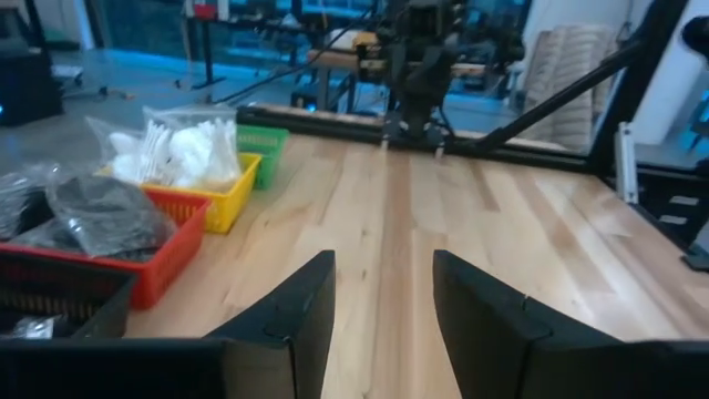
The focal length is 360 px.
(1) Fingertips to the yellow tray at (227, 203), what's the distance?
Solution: 31 cm
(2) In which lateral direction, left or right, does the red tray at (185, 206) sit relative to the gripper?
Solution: left
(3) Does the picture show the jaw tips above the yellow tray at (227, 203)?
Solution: nope
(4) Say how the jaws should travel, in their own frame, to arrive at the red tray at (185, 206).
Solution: 19 cm left, 7 cm down, 25 cm forward
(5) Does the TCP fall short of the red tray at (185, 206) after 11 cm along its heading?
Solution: yep
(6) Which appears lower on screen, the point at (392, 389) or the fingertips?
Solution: the point at (392, 389)
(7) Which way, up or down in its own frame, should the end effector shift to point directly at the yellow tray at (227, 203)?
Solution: down
